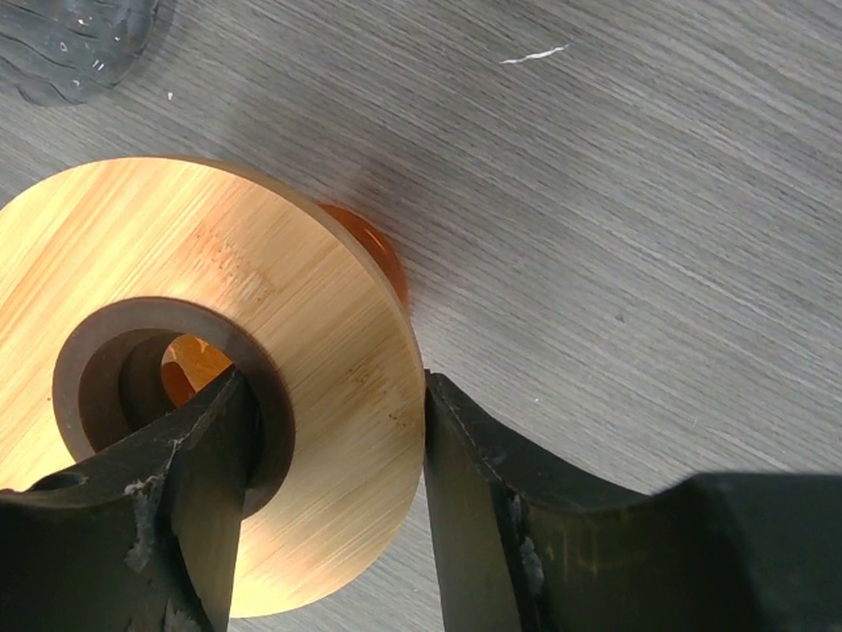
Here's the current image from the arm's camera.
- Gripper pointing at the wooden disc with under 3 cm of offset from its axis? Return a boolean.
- False
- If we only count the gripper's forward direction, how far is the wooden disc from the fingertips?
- 0.9 cm forward.
